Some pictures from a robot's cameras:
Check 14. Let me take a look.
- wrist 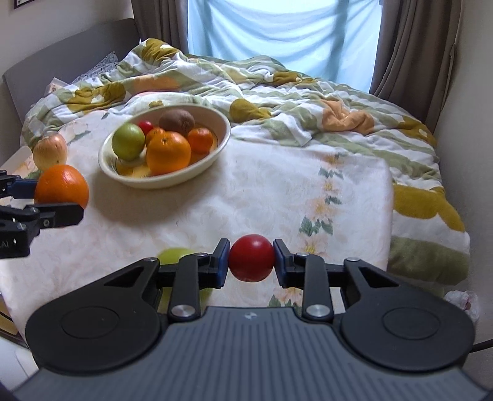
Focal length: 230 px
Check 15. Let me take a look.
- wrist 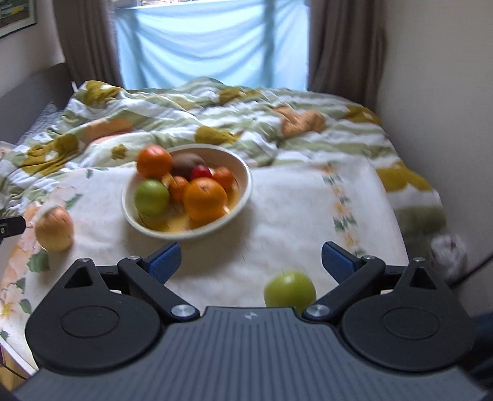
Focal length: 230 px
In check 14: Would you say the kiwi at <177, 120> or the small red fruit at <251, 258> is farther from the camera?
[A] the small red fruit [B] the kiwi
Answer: B
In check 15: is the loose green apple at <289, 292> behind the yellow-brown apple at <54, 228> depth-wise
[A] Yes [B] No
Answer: B
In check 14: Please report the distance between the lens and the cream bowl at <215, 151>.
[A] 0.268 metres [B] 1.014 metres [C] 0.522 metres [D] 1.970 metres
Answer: A
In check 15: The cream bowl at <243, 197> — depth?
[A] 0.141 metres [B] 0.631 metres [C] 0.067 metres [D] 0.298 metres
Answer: D
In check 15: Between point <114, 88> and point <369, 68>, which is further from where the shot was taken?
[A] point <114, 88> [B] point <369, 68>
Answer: B
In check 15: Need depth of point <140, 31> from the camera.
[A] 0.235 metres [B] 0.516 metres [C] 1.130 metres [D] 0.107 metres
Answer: C
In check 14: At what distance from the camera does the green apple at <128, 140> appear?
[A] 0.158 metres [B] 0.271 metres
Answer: B
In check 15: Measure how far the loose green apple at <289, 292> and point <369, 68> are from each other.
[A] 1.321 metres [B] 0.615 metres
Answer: A
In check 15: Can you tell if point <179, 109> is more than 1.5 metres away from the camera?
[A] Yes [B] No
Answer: B
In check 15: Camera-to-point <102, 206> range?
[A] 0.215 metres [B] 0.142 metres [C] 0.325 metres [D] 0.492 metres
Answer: C
